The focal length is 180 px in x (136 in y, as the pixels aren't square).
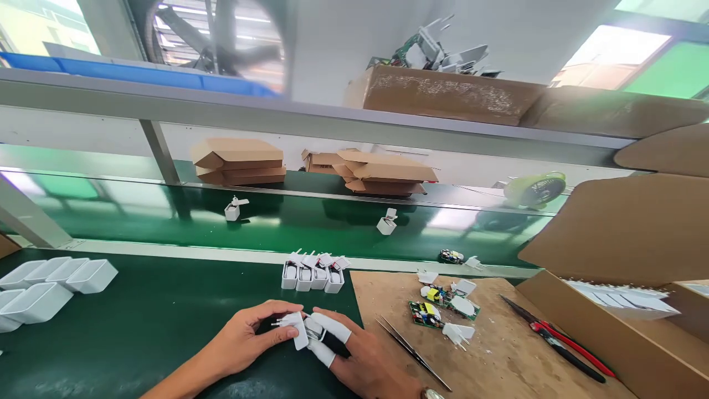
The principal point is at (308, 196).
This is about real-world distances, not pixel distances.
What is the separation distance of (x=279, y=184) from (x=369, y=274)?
0.71 m

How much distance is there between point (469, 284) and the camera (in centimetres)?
41.4

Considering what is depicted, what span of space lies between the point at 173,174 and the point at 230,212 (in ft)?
1.38

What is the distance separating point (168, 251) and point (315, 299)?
1.227 ft

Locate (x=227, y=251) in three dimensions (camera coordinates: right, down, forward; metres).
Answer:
(-0.204, 0.182, 0.462)

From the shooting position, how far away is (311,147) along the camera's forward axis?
1947 mm

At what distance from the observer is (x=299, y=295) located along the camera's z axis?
1.367 ft

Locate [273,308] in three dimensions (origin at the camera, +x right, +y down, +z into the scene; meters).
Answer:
(-0.053, 0.225, 0.280)

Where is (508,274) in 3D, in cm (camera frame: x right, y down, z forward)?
(57.0, 29.0, 52.3)

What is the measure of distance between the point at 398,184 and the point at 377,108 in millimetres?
653

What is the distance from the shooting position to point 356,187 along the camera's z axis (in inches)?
34.23

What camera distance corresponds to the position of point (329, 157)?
5.827 ft

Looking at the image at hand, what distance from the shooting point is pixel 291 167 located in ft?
7.43

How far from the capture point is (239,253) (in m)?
0.45

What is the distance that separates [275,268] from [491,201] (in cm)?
134.8

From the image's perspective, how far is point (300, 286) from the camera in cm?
39.8

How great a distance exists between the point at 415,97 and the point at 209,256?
56.6 cm

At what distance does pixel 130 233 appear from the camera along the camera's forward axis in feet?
1.77
